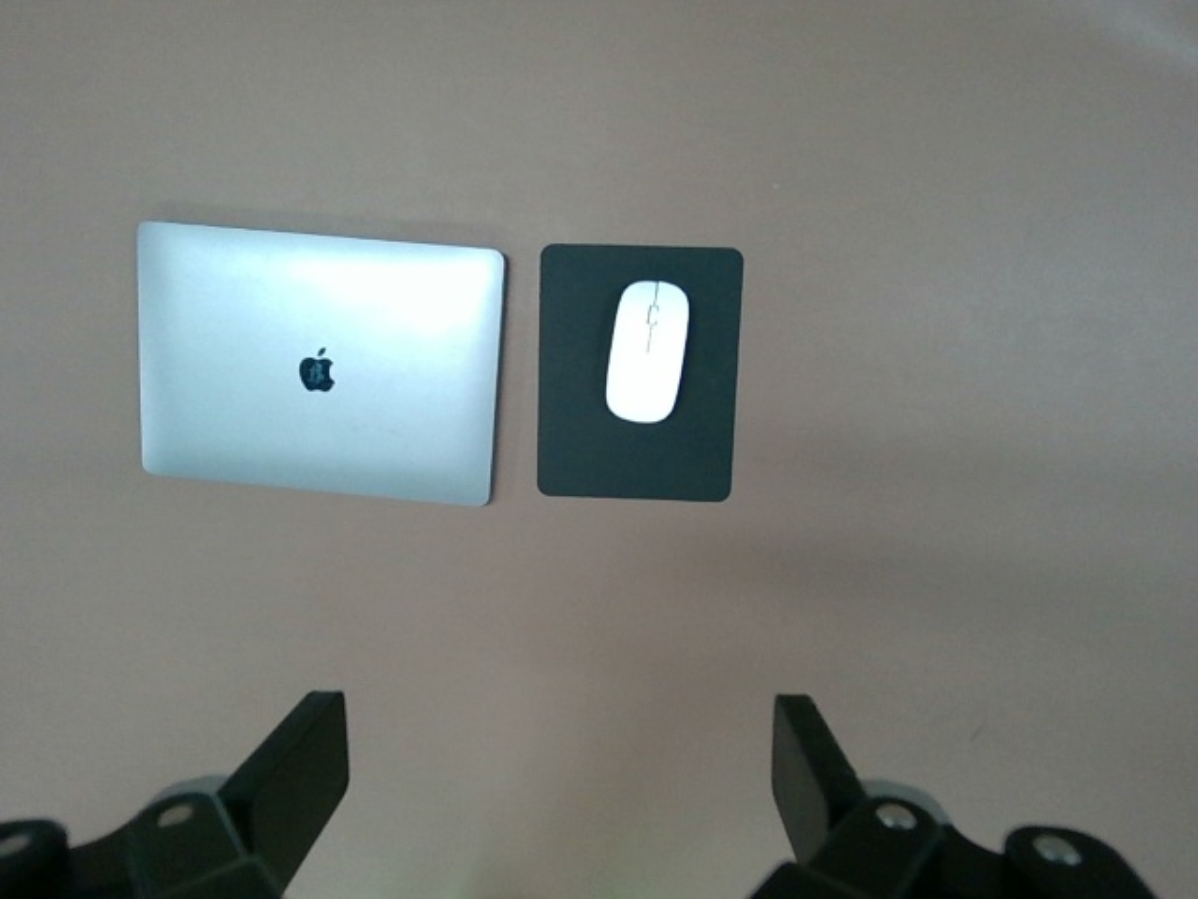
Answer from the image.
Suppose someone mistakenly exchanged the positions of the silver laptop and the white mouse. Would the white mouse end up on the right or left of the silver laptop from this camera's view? Left.
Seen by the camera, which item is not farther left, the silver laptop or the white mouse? The white mouse.
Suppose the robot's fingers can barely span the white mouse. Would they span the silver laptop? No.
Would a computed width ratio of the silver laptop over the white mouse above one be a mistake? No.
